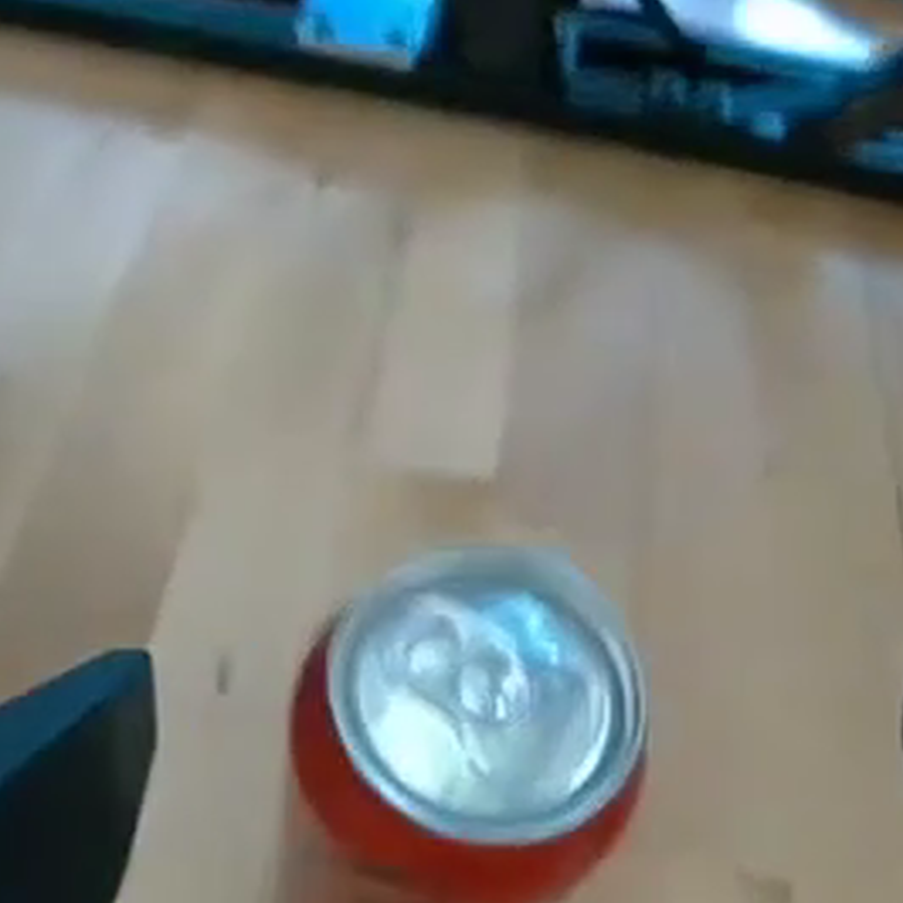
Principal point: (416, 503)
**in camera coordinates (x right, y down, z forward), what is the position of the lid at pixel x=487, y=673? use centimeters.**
[1.2, 2.9, 18.9]

